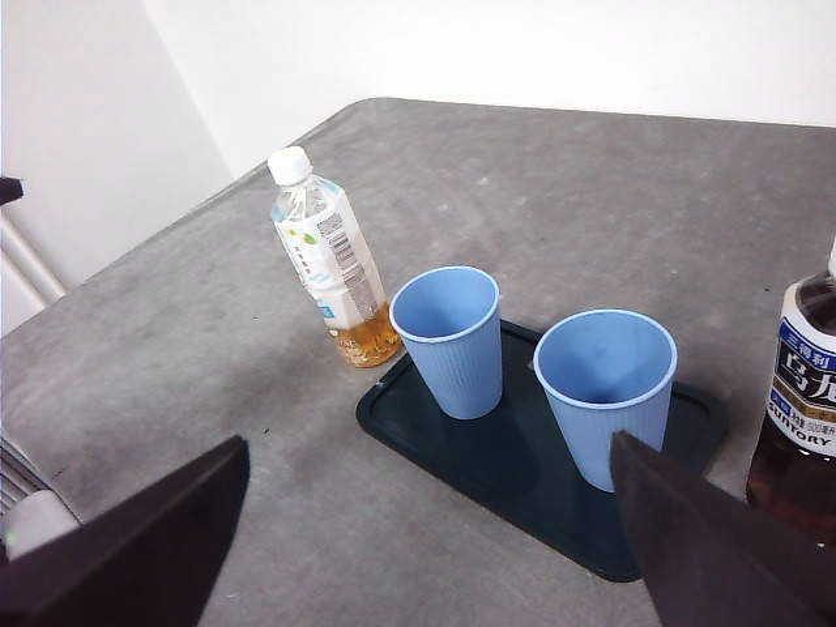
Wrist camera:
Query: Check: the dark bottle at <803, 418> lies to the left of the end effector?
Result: no
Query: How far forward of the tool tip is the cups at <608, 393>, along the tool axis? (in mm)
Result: 267 millimetres
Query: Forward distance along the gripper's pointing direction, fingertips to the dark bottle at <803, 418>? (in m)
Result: 0.141 metres
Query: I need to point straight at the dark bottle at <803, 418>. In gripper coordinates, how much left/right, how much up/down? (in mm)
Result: right by 179 millimetres, down by 78 millimetres
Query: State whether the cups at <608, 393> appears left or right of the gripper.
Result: right
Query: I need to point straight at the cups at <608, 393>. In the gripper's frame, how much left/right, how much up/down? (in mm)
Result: right by 128 millimetres, down by 135 millimetres
